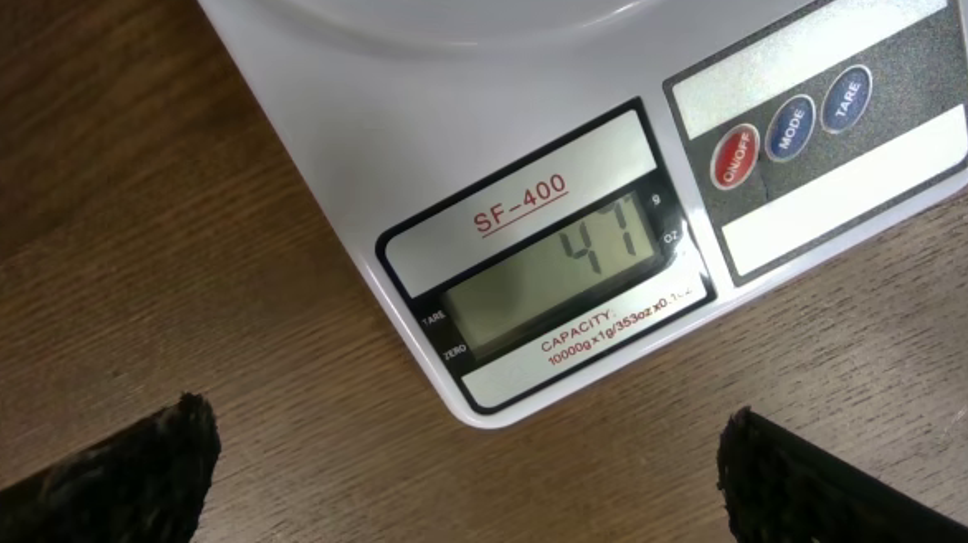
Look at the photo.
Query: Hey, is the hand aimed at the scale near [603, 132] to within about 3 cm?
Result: Nope.
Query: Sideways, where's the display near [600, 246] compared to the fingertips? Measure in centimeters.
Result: Around 3 cm right.
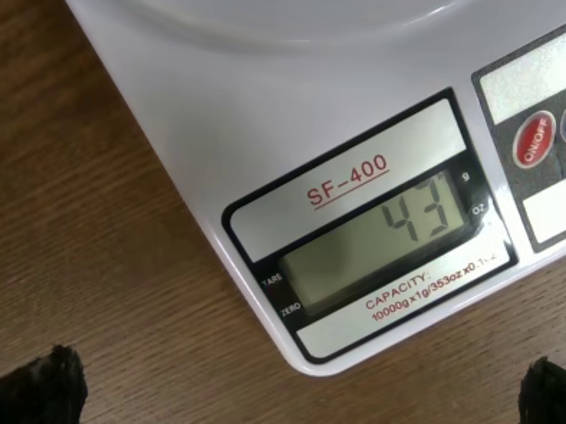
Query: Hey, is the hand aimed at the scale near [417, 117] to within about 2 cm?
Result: Nope.
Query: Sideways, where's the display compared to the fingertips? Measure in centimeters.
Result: Around 3 cm right.
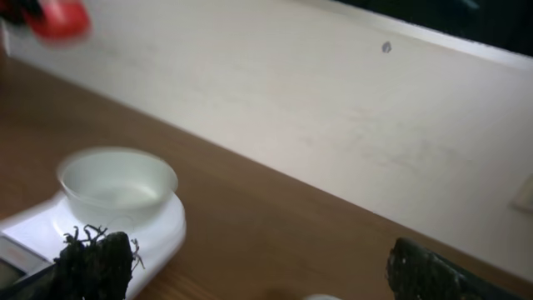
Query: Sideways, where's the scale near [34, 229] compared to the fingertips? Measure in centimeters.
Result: Around 24 cm left.
